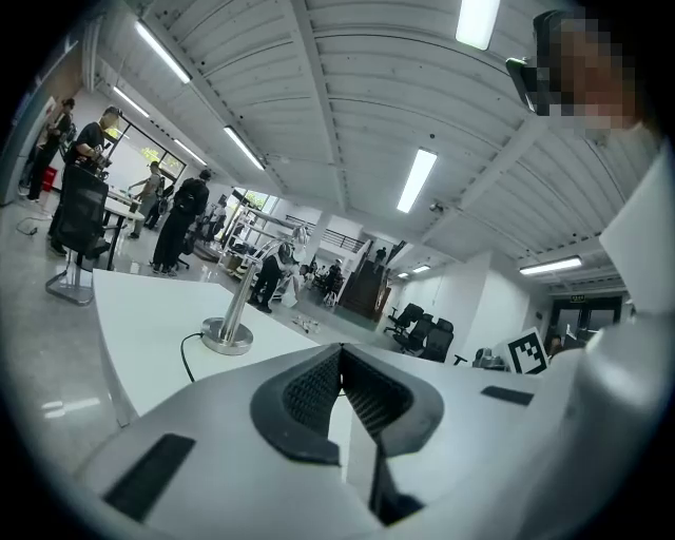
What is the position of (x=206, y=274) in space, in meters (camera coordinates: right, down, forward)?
(-2.735, 0.146, 2.723)

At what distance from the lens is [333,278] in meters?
4.010

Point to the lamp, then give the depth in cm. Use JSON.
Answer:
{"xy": [229, 336], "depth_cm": 35.2}

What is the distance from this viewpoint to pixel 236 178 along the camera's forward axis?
152.95 inches

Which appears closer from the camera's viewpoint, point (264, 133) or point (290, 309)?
point (264, 133)

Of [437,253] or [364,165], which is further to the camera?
[437,253]

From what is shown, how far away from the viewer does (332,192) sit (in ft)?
11.380

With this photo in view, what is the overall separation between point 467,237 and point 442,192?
131.3 cm

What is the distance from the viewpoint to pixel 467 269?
3.047m

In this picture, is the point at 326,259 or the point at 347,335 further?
the point at 326,259

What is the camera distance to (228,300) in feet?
2.063

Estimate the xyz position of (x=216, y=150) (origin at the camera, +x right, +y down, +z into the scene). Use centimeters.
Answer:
(-310.2, -298.5, 288.8)

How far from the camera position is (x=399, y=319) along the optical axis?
408.7 centimetres

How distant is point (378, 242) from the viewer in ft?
13.639

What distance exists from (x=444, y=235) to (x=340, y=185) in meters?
2.415

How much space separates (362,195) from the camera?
3141 mm

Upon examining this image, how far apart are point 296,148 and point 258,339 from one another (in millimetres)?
3085

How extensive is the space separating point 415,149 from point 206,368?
249.1 centimetres
